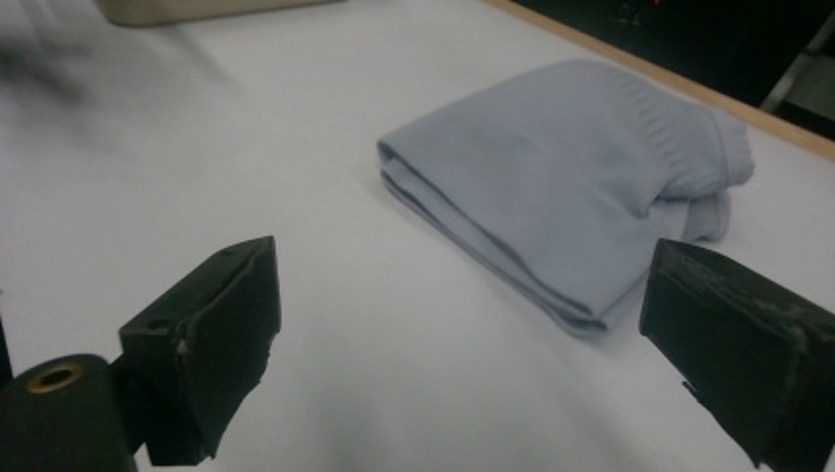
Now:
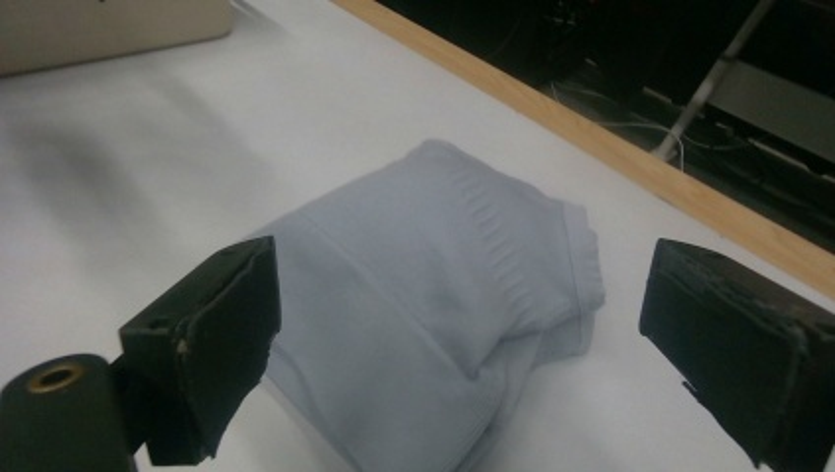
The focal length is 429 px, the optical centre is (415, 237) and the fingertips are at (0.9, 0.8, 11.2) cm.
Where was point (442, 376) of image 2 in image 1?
[611, 216]
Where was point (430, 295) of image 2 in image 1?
[596, 154]
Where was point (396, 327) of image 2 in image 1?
[565, 180]
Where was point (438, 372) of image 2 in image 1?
[607, 213]
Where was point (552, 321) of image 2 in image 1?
[701, 189]
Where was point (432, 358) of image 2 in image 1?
[600, 203]
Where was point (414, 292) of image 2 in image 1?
[581, 152]
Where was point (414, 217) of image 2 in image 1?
[575, 96]
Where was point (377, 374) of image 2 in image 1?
[551, 214]
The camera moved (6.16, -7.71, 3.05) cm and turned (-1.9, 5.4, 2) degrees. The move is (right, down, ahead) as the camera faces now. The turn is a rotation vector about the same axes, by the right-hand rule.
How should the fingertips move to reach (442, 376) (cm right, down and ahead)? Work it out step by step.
Same point in image 1: (611, 216)
Lens distortion: small
With the camera's turn undone = (611, 216) rotated by (1.9, -5.4, -2) degrees = (563, 197)
Shift in y = 197 - 376 = -179 px
Pixels from centre = 197 - 237 = -40 px
Depth = (focal length · move down - pixels from centre · move ahead) / shift = (429 · (-7.71) - (-40) · 3.05) / (-179) = (-3307.59 - (-122)) / (-179) = -3185.59 / (-179) = 17.8 cm
Right of the camera = (x - centre x) · depth / focal length = (442 - 415) · 17.8 / 429 = 1.1 cm
Down from the camera = (y - centre y) · depth / focal length = (376 - 237) · 17.8 / 429 = 5.8 cm
From the fingertips = (right, down, depth) - fingertips = (1.1, 5.8, 17.8) - (0.9, 0.8, 11.2) = (0.2, 5.0, 6.6) cm
Would closing now pinch that exact spot? no
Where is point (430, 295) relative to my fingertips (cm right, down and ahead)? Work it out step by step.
Same point in image 1: (596, 154)
Lens distortion: small
With the camera's turn undone = (596, 154) rotated by (1.9, -5.4, -2) degrees = (548, 137)
Shift in y = 137 - 295 = -158 px
Pixels from centre = 137 - 237 = -100 px
Depth = (focal length · move down - pixels from centre · move ahead) / shift = (429 · (-7.71) - (-100) · 3.05) / (-158) = (-3307.59 - (-305)) / (-158) = -3002.59 / (-158) = 19.0 cm
Right of the camera = (x - centre x) · depth / focal length = (430 - 415) · 19.0 / 429 = 0.7 cm
Down from the camera = (y - centre y) · depth / focal length = (295 - 237) · 19.0 / 429 = 2.6 cm
From the fingertips = (right, down, depth) - fingertips = (0.7, 2.6, 19.0) - (0.9, 0.8, 11.2) = (-0.2, 1.8, 7.8) cm
Would closing now pinch that exact spot? no
